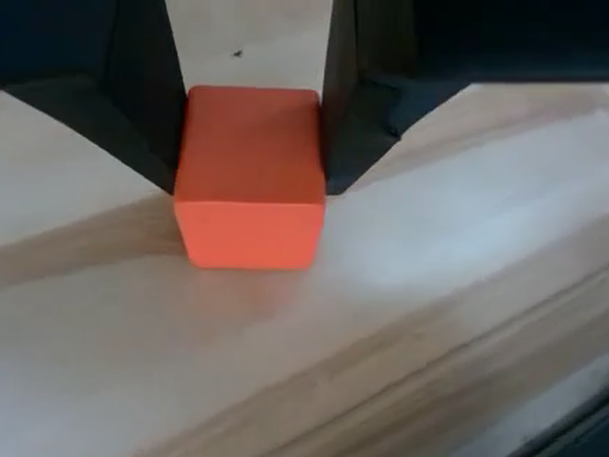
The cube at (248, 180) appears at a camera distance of 8.9 centimeters.
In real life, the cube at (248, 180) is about 4.2 centimeters long.
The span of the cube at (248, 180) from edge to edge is 2.9 centimeters.
